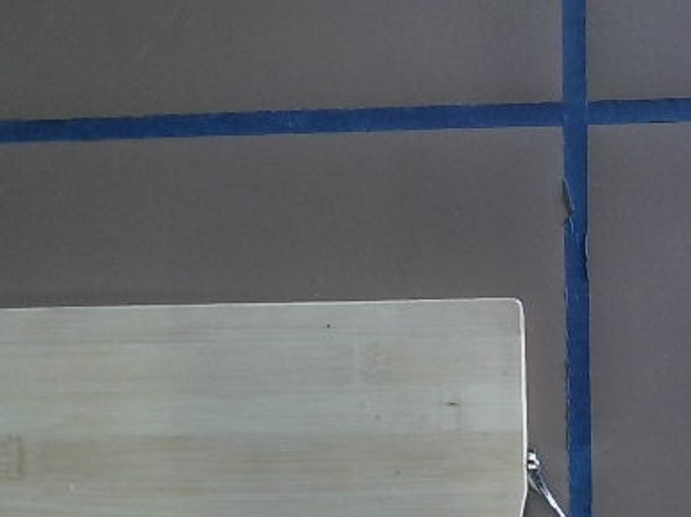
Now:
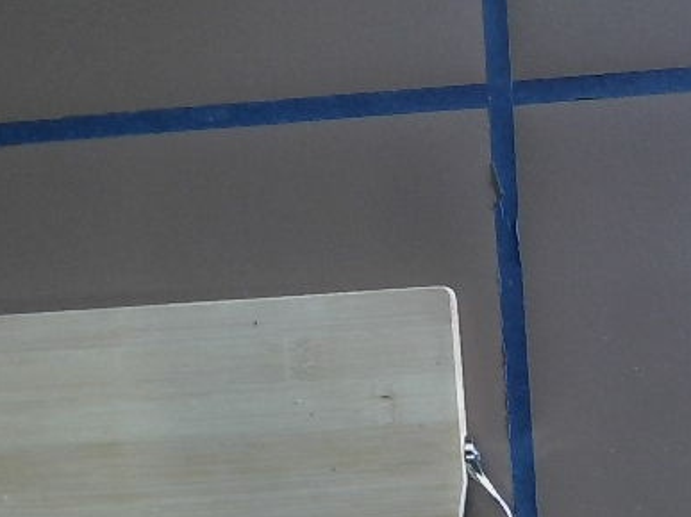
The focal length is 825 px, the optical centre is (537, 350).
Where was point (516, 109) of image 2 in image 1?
[591, 128]
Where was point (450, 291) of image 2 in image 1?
[519, 303]
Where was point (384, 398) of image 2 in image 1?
[451, 405]
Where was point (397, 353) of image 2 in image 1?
[465, 362]
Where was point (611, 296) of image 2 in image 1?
[675, 315]
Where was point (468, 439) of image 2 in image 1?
[530, 449]
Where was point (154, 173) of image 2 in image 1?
[232, 174]
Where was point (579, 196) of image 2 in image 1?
[648, 216]
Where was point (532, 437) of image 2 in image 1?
[592, 450]
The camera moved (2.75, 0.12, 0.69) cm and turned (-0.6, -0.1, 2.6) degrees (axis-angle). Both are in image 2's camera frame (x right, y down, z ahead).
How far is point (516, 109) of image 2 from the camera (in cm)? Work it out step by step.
Match in image 1: (591, 128)
Lens distortion: small
Corrected for the turn = (591, 128) rotated by (0.6, 0.1, -2.6) degrees = (582, 116)
Disparity in x = 582 - 516 = 66 px
Pixels from centre = 582 - 537 = 45 px
Depth = (focal length · move right - pixels from centre · move ahead) / disparity = (825 · 2.75 - 45 · 0.69) / 66 = (2268.75 - 31.05) / 66 = 2237.7 / 66 = 33.9 cm
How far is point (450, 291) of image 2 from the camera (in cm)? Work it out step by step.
Match in image 1: (519, 303)
Lens distortion: small
Corrected for the turn = (519, 303) rotated by (0.6, 0.1, -2.6) degrees = (518, 295)
Disparity in x = 518 - 450 = 68 px
Pixels from centre = 518 - 537 = -19 px
Depth = (focal length · move right - pixels from centre · move ahead) / disparity = (825 · 2.75 - (-19) · 0.69) / 68 = (2268.75 - (-13.11)) / 68 = 2281.86 / 68 = 33.6 cm
